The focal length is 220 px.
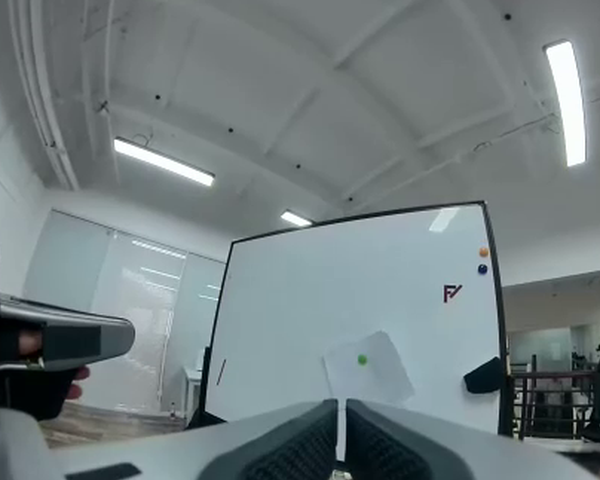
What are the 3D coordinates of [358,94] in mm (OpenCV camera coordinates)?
(616, -1720, 2430)

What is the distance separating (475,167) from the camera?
2.676 metres

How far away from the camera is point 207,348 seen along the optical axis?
3.442 ft

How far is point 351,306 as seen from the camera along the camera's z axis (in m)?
0.732

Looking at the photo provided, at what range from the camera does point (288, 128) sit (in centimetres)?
303.1

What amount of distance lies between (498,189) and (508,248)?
1019 millimetres

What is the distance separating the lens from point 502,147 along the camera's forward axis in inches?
88.41

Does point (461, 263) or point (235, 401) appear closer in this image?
point (461, 263)

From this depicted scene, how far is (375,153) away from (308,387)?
321.2cm

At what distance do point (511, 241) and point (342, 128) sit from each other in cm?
301.0

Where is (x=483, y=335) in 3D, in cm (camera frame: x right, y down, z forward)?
(51.7, 25.1, 46.5)

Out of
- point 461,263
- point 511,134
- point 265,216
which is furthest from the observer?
point 265,216

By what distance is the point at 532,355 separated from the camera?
2175mm

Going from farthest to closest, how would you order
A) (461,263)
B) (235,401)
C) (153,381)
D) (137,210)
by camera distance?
(137,210) > (153,381) > (235,401) > (461,263)

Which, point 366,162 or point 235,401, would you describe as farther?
point 366,162

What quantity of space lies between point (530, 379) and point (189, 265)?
5.375m

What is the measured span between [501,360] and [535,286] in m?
3.512

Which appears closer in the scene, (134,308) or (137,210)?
(134,308)

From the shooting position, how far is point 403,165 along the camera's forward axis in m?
3.158

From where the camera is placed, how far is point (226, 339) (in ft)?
3.254

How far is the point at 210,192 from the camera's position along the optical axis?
158.37 inches

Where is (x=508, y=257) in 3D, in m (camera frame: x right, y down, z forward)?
(3.093, 0.117, 2.515)

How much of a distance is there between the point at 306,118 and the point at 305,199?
1528 mm
